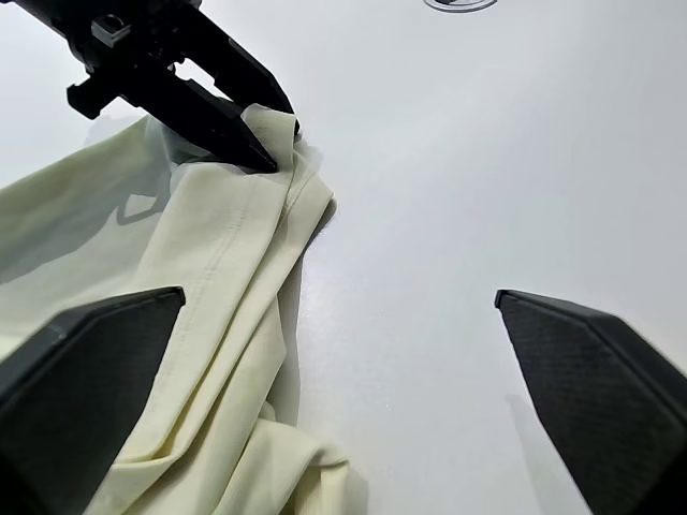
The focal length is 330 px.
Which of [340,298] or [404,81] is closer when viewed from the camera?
[340,298]

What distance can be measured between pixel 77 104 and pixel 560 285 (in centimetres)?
25.3

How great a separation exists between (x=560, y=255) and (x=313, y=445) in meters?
0.142

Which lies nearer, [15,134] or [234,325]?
[234,325]

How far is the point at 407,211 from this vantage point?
18.2cm

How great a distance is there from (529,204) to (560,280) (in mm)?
44

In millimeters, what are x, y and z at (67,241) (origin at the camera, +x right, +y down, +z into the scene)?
(-172, -21, 202)

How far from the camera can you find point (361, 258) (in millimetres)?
174

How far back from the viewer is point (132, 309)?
77 mm

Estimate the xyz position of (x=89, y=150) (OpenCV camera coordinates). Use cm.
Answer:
(-16.3, -8.0, 20.8)

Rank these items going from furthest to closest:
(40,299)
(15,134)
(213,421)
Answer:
(15,134)
(40,299)
(213,421)

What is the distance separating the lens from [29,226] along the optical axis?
20.0cm

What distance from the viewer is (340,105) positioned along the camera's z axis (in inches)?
8.97

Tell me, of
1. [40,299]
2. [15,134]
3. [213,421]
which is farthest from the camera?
[15,134]

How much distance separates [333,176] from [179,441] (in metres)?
0.157

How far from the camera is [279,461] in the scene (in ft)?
0.396

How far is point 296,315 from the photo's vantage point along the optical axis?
0.538 feet

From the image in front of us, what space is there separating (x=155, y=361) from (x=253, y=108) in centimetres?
17.0

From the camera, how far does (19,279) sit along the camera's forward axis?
195 mm

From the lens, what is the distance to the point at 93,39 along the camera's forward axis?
0.495 ft

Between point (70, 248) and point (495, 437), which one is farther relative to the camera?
point (70, 248)

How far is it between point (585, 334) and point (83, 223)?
0.258m

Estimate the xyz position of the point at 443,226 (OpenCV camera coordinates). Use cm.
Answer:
(5.3, -2.6, 17.4)
